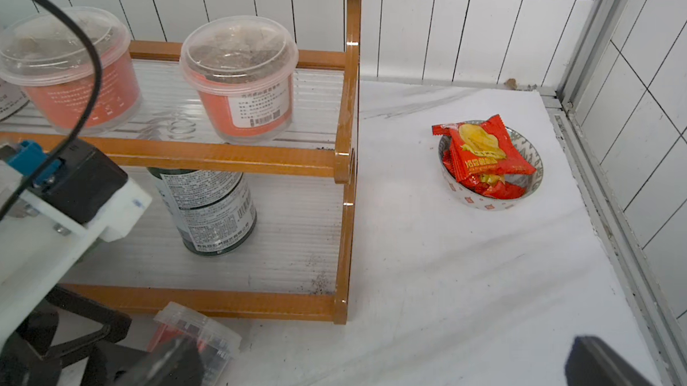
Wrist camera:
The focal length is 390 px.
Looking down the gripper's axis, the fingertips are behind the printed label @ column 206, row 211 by 8 in.
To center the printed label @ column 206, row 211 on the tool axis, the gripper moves 6 in left and 5 in down.
